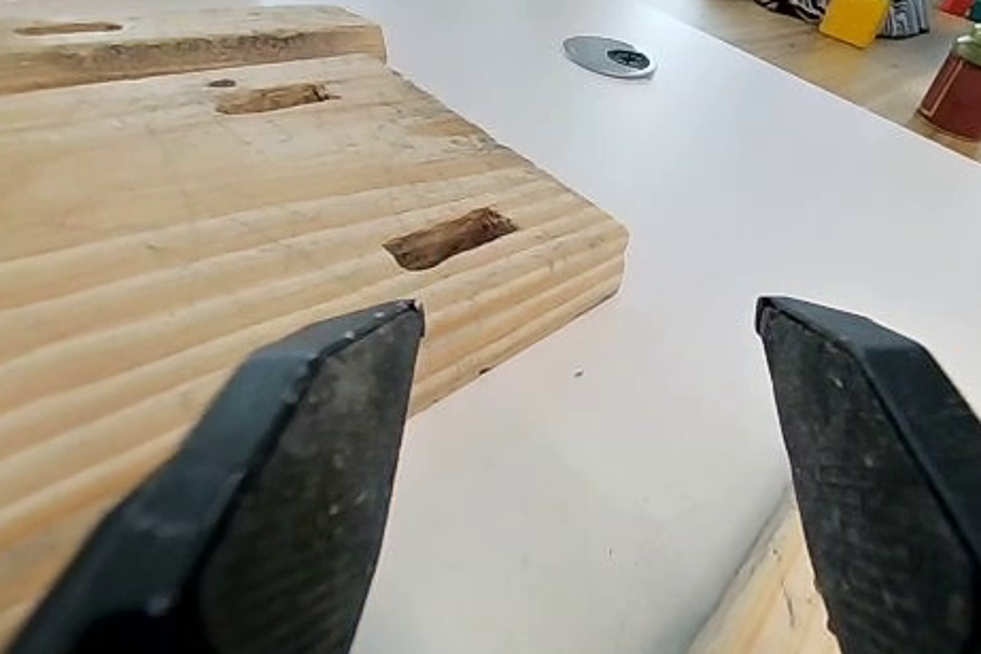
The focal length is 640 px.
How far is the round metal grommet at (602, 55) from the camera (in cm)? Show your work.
Real span ≈ 5.9 cm
Edges: (562, 48), (654, 66)
Span in pixels = sqrt((654 - 562)^2 + (66 - 48)^2) = 94 px
Depth = focal length * real span / span in pixels = 640 * 5.9 / 94 = 40.2 cm
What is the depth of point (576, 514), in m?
0.153
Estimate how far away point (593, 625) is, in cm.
13.4
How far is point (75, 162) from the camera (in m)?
0.168
